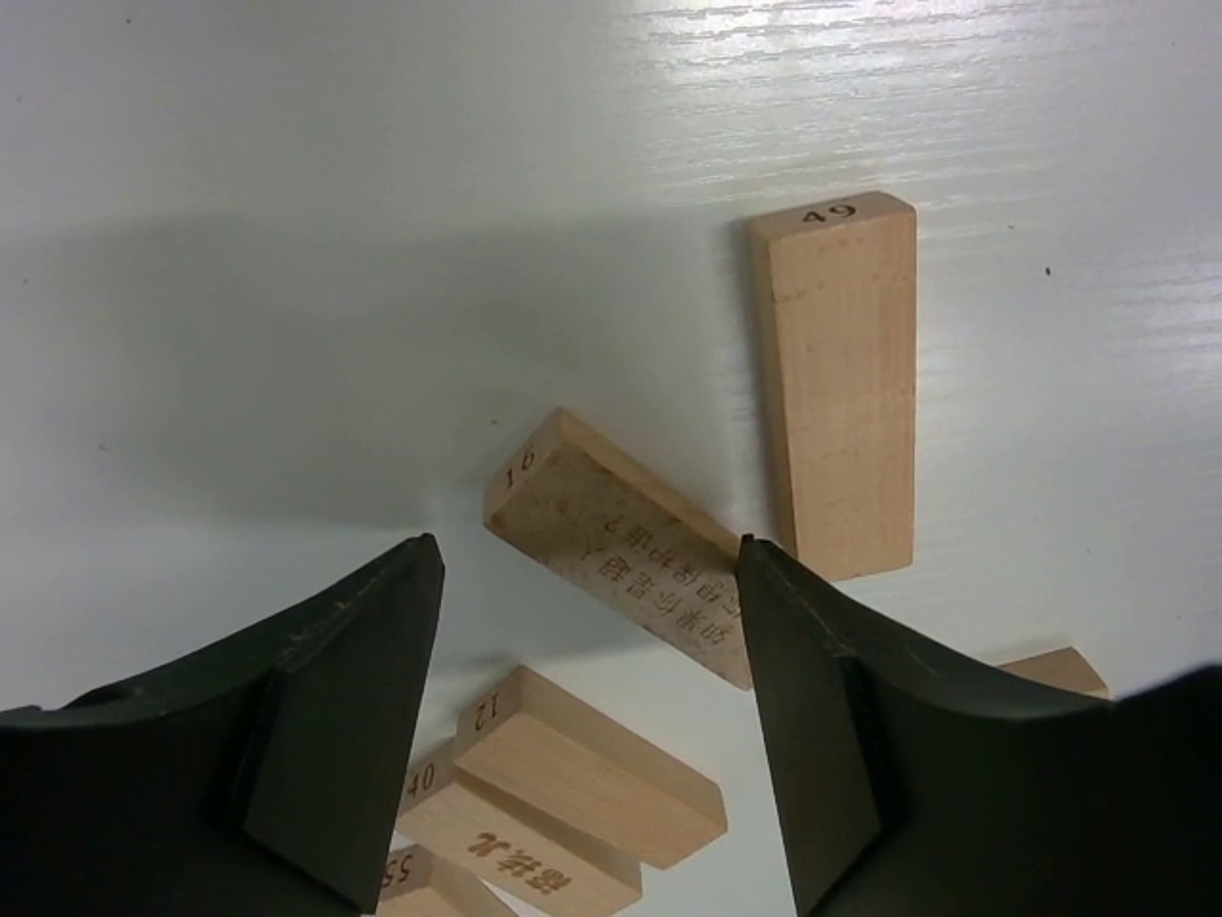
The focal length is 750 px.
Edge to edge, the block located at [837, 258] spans 2.6 cm.
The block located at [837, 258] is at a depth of 12.2 cm.
